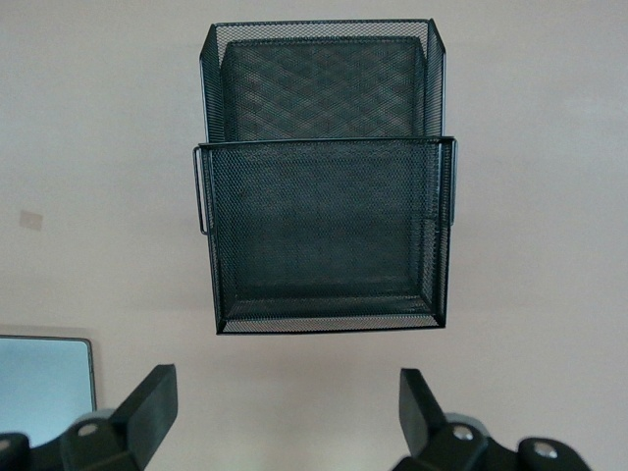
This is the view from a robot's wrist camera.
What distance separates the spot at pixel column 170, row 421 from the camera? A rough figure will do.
~15 cm

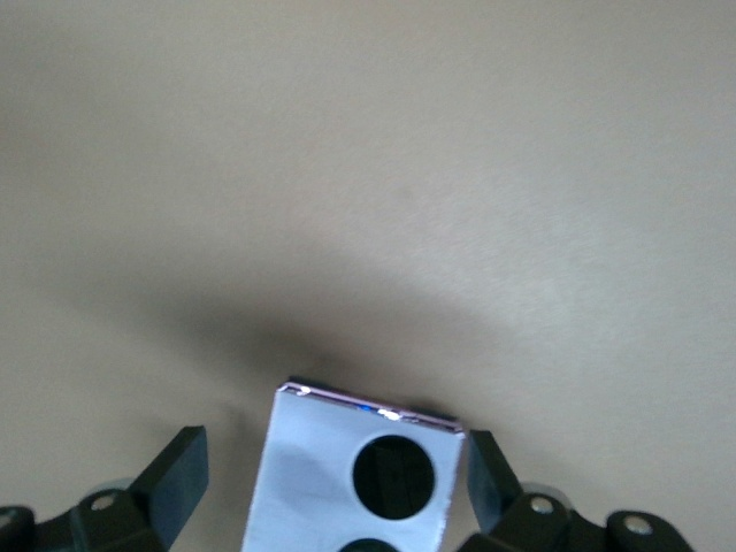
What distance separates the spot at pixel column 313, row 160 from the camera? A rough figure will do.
~19 cm

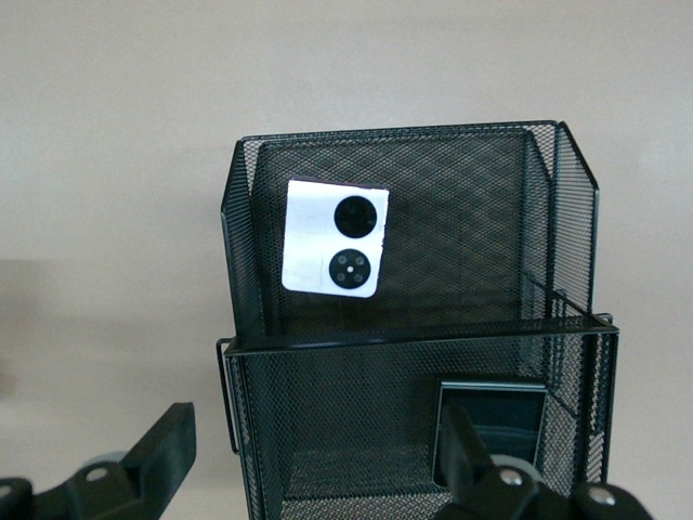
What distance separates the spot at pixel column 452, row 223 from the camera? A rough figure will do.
~39 cm

